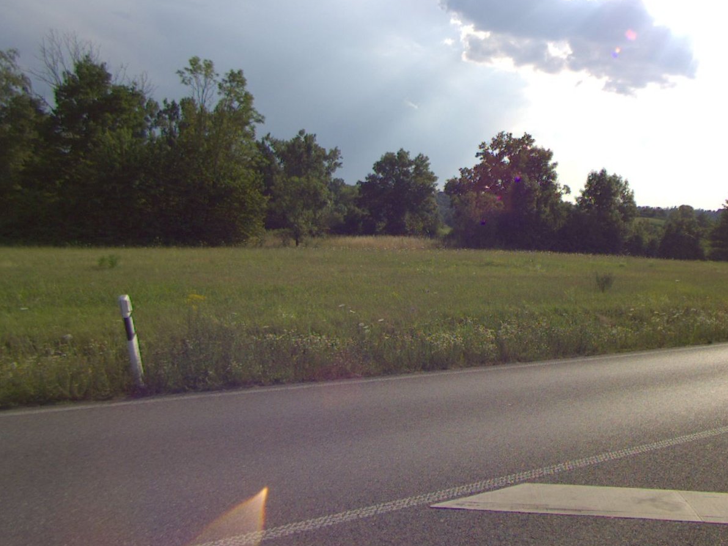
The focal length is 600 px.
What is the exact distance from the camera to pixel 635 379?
740 cm

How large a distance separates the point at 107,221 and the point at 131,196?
86.3 inches

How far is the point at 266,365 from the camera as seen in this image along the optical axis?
7.89m

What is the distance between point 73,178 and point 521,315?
43.2 meters

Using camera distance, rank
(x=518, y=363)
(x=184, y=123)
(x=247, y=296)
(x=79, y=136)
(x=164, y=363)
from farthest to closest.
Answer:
(x=184, y=123) > (x=79, y=136) > (x=247, y=296) > (x=518, y=363) > (x=164, y=363)

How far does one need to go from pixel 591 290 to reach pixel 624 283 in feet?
10.4

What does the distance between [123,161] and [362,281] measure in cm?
3306

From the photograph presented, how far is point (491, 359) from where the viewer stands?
900 centimetres

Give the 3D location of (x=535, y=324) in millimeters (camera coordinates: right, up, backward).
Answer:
(3056, -895, -10432)

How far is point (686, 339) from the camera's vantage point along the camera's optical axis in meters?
11.4

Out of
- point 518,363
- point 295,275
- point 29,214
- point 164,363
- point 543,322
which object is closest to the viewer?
point 164,363

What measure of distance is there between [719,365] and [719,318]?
4.98 metres

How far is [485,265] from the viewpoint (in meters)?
19.8

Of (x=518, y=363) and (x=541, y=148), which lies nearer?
(x=518, y=363)

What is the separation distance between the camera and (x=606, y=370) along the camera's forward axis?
26.1 feet

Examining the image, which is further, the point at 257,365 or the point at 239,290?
the point at 239,290

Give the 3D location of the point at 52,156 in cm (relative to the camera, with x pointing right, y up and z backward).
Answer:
(-2210, 806, -4659)

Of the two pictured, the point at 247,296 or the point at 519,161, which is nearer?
the point at 247,296

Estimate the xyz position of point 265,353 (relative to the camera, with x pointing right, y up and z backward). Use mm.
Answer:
(-1207, -965, -7807)

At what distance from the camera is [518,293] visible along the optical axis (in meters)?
13.5

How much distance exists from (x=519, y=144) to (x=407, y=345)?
233 ft

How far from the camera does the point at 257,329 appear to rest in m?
9.15

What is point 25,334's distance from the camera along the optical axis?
819cm
